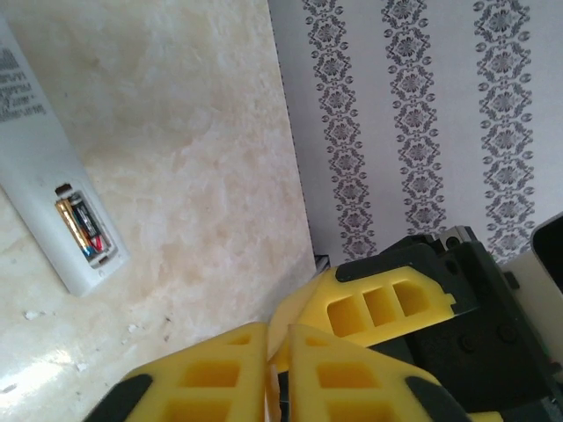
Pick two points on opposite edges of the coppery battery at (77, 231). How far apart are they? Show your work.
Actual size: about 4.3 cm
Edge pixels: (60, 200), (92, 256)
Size in the image = sqrt((92 - 60)^2 + (256 - 200)^2) = 64 px
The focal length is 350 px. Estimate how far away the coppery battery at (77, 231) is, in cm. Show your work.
Distance = focal length * actual size / size in the image = 350 * 4.3 / 64 = 23.5 cm
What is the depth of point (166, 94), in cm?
34.5
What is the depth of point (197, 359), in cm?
7.1
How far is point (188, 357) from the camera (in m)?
0.071
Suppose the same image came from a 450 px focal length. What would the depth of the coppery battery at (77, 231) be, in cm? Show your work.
Distance = focal length * actual size / size in the image = 450 * 4.3 / 64 = 30.2 cm
